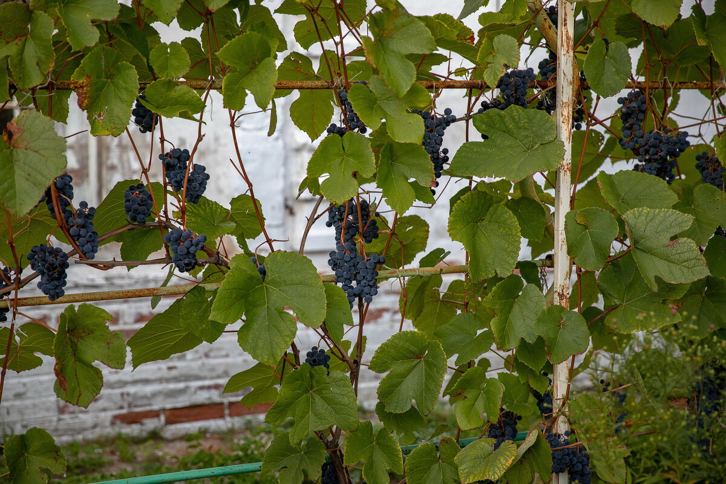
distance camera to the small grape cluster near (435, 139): 4.1 feet
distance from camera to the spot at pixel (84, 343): 3.7 feet
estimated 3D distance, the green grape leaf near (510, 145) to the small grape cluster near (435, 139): 0.4 feet
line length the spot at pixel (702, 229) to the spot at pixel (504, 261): 1.2 feet
